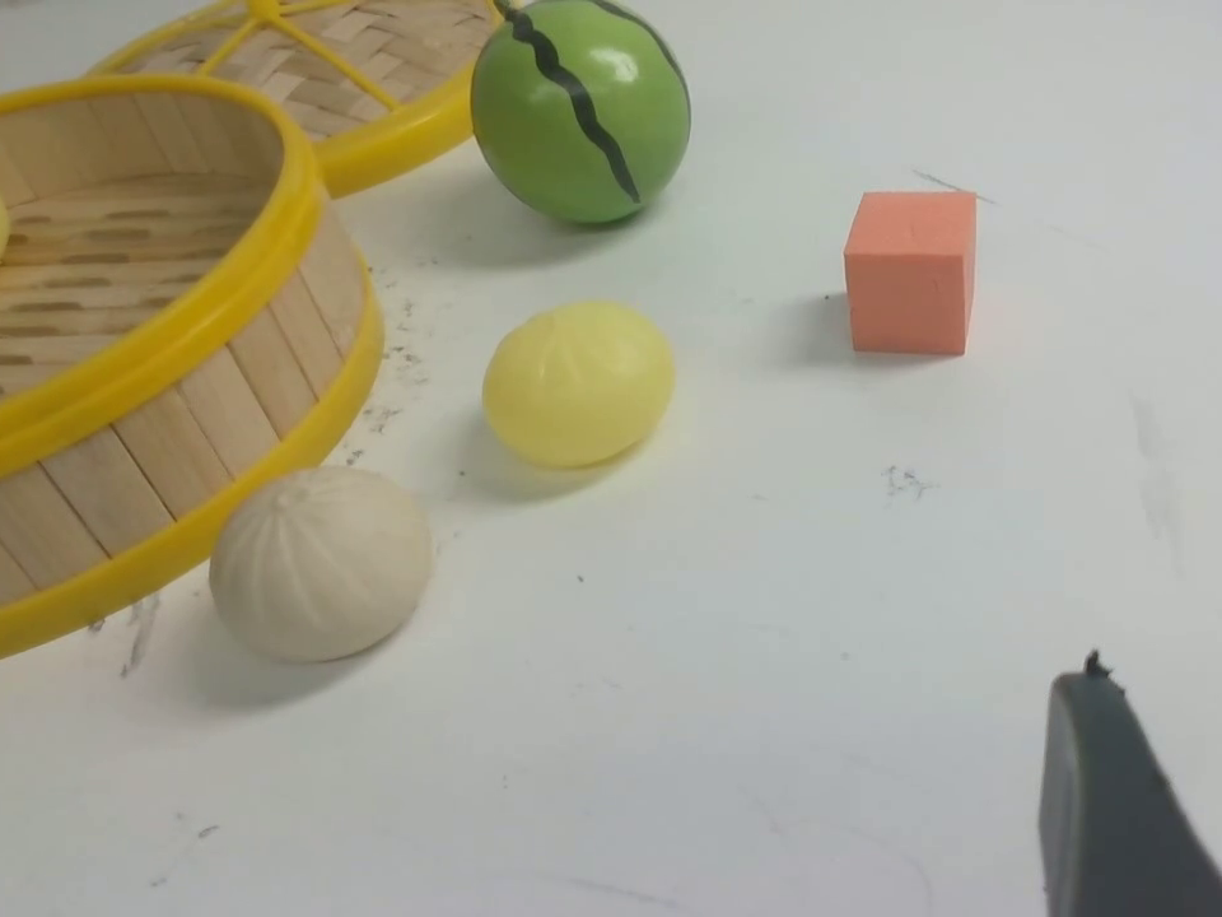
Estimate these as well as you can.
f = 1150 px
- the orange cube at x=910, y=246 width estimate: 4 cm
